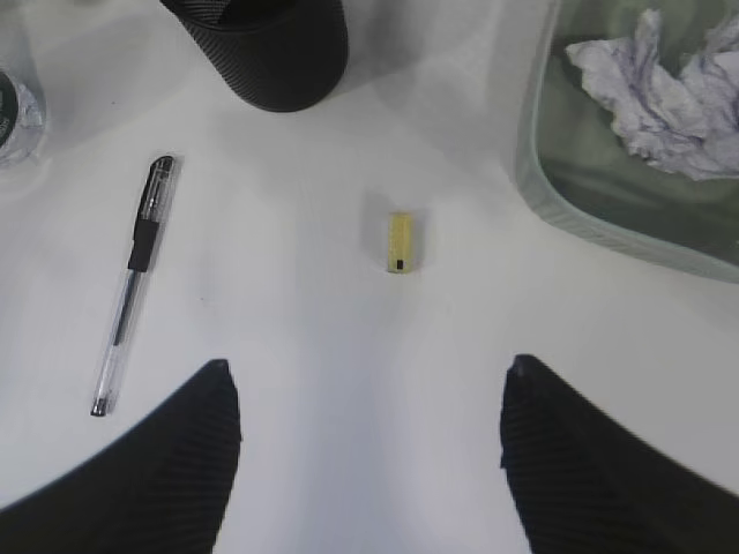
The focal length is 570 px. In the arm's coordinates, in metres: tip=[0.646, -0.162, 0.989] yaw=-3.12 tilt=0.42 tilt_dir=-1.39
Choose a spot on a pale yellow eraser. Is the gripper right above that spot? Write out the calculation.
Pale yellow eraser: pixel (401, 241)
Where the gripper would land: (384, 294)
Error right in the image: about 0.010 m
Error up in the image: about 0.030 m
Image right, in the arm's axes = (cos(yaw), sin(yaw)) = (cos(-3.12), sin(-3.12)) = (-1.000, -0.022)
Image up, in the arm's axes = (-sin(yaw), cos(yaw)) = (0.022, -1.000)
Move = error right * image right + error up * image up = 0.010 * (-1.000, -0.022) + 0.030 * (0.022, -1.000) = (-0.009, -0.030) m
New position = tip + move = (0.646, -0.162) + (-0.009, -0.030) = (0.637, -0.192) m
Length of the move = sqrt((-0.009)^2 + (-0.030)^2) = 0.031 m
Lined up (within 0.02 m)? 0.031 >= 0.02, so no
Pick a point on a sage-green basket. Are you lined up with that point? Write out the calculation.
Sage-green basket: pixel (624, 196)
Where the gripper would land: (384, 294)
Error right in the image: about 0.134 m
Error up in the image: about 0.055 m
Image right, in the arm's axes = (cos(yaw), sin(yaw)) = (cos(-3.12), sin(-3.12)) = (-1.000, -0.022)
Image up, in the arm's axes = (-sin(yaw), cos(yaw)) = (0.022, -1.000)
Move = error right * image right + error up * image up = 0.134 * (-1.000, -0.022) + 0.055 * (0.022, -1.000) = (-0.133, -0.058) m
New position = tip + move = (0.646, -0.162) + (-0.133, -0.058) = (0.513, -0.220) m
Length of the move = sqrt((-0.133)^2 + (-0.058)^2) = 0.145 m
Lined up (within 0.02 m)? 0.145 >= 0.02, so no
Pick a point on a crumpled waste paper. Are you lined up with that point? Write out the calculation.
Crumpled waste paper: pixel (670, 94)
Where the gripper would land: (384, 294)
Error right in the image: about 0.146 m
Error up in the image: about 0.105 m
Image right, in the arm's axes = (cos(yaw), sin(yaw)) = (cos(-3.12), sin(-3.12)) = (-1.000, -0.022)
Image up, in the arm's axes = (-sin(yaw), cos(yaw)) = (0.022, -1.000)
Move = error right * image right + error up * image up = 0.146 * (-1.000, -0.022) + 0.105 * (0.022, -1.000) = (-0.144, -0.108) m
New position = tip + move = (0.646, -0.162) + (-0.144, -0.108) = (0.502, -0.270) m
Length of the move = sqrt((-0.144)^2 + (-0.108)^2) = 0.180 m
Lined up (within 0.02 m)? 0.180 >= 0.02, so no
